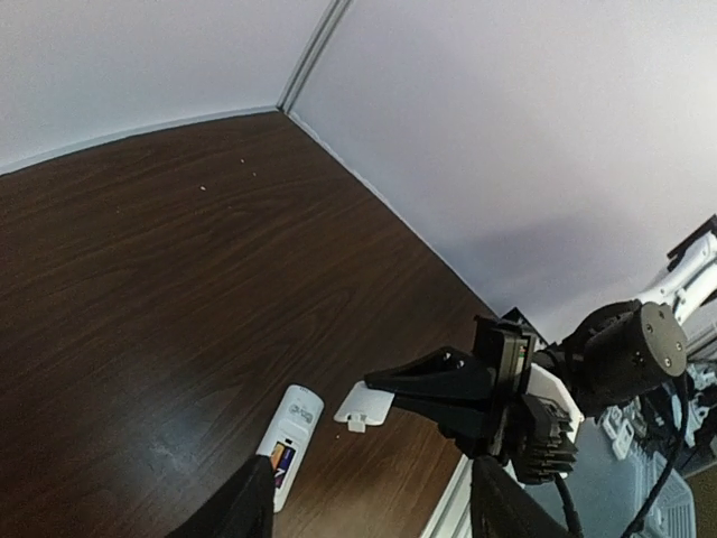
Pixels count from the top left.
Question: Give the 3D distance separating the spot at pixel (261, 94) and the spot at pixel (304, 447).
Options: 31 centimeters | 20 centimeters | 71 centimeters | 47 centimeters
Answer: 71 centimeters

Question: Which has the lower depth value, the spot at pixel (261, 94) or the spot at pixel (73, 407)?
Options: the spot at pixel (73, 407) | the spot at pixel (261, 94)
Answer: the spot at pixel (73, 407)

Question: Taking depth into account, what's the distance between the spot at pixel (64, 426) and the spot at pixel (73, 407)?
Options: 1 centimeter | 2 centimeters
Answer: 2 centimeters

Question: Check: the spot at pixel (326, 16) nearer than 100 centimeters to camera?
Options: No | Yes
Answer: Yes

Question: What's the length of the vector from the spot at pixel (309, 194) to the spot at pixel (573, 385)?
Options: 53 centimeters | 105 centimeters
Answer: 53 centimeters

Question: depth of the spot at pixel (309, 194)
Options: 113 centimeters | 197 centimeters | 65 centimeters
Answer: 65 centimeters

Question: From where this photo was taken, how far away is the spot at pixel (304, 447)?
Options: 77 centimeters | 17 centimeters | 36 centimeters | 164 centimeters
Answer: 36 centimeters

Question: Give me the depth of the spot at pixel (64, 426).
Options: 7 centimeters | 17 centimeters | 11 centimeters | 25 centimeters
Answer: 25 centimeters

